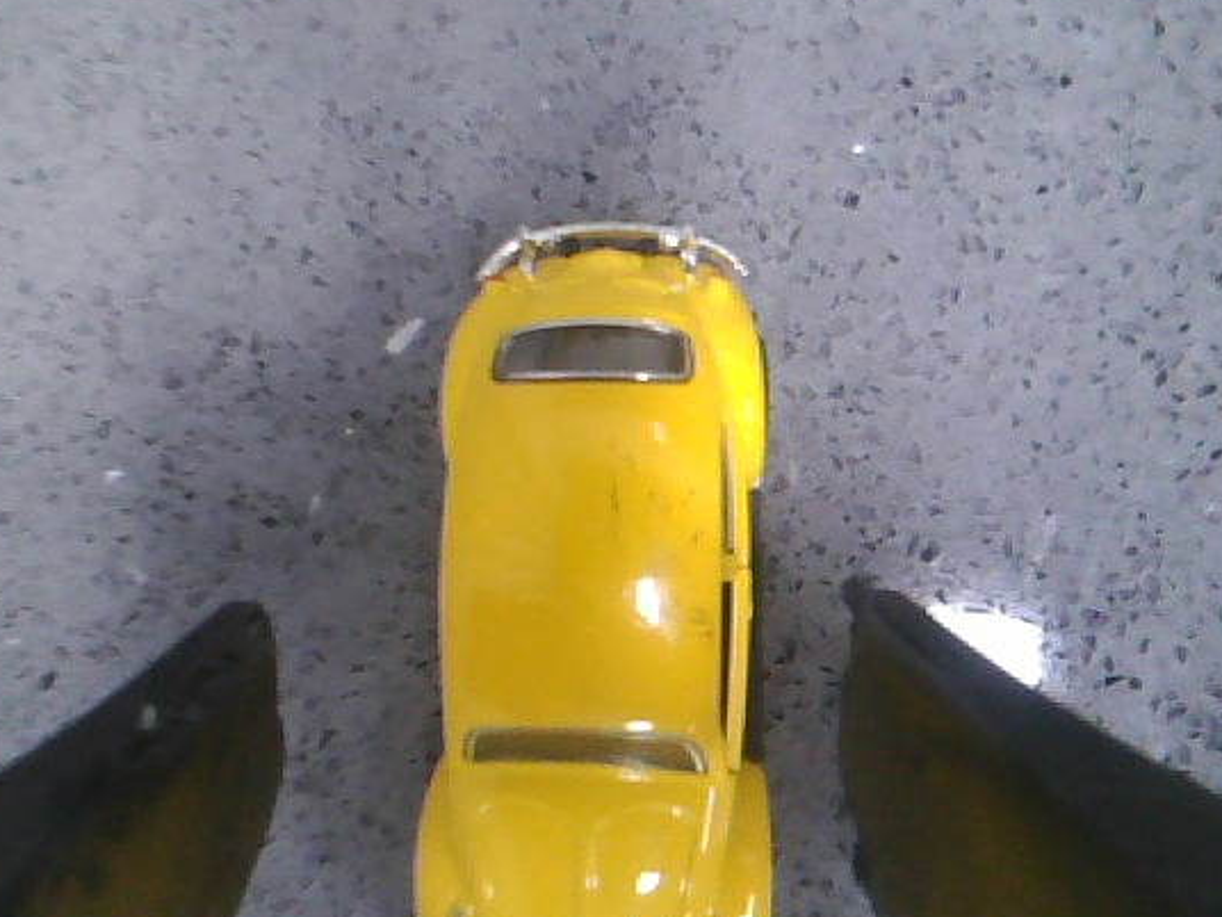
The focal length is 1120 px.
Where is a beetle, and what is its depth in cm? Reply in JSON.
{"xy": [591, 867], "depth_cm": 12.3}
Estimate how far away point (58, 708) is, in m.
0.193
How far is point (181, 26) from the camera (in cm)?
21.0
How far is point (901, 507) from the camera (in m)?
0.176
